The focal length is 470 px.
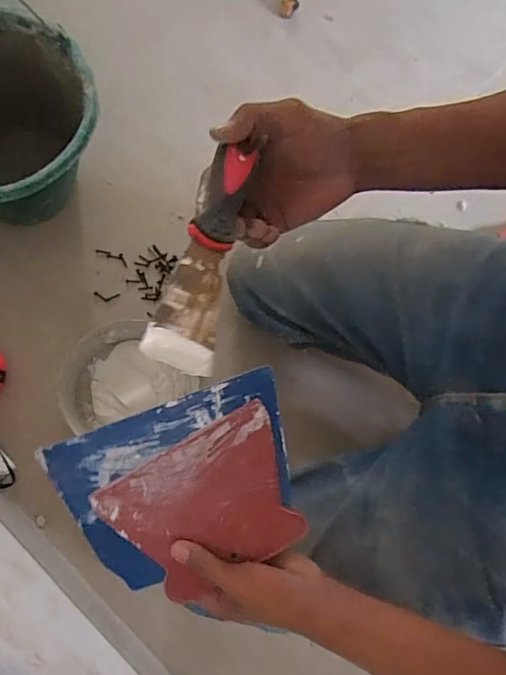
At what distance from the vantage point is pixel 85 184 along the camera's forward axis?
0.749m

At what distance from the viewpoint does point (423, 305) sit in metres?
0.548

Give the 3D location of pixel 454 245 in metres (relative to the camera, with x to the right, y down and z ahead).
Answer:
(0.198, -0.089, 0.575)

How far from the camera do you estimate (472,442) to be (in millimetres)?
471

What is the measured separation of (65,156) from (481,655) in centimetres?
64.5

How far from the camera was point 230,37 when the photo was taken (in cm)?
91.6

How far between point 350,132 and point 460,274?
0.704 ft

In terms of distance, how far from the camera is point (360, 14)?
3.195 feet

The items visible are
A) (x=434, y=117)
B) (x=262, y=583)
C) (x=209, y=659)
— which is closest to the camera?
(x=262, y=583)

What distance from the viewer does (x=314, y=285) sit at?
61.0 centimetres

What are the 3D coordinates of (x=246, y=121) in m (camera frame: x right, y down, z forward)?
(-0.013, -0.148, 0.363)

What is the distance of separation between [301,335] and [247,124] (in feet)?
1.058

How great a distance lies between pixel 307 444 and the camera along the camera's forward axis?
2.517ft

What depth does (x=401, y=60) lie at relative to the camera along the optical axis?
1.003 m

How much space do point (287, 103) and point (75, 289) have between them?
0.470m

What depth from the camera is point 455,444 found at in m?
0.481

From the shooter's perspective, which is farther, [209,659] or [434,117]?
[209,659]

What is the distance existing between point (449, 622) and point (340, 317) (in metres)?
0.330

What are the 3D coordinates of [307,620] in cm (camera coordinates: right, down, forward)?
(3.8, 22.8, 36.8)

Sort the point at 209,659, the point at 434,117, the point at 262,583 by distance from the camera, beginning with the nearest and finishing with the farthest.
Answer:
1. the point at 262,583
2. the point at 434,117
3. the point at 209,659

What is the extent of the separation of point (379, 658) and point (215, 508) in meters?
0.164
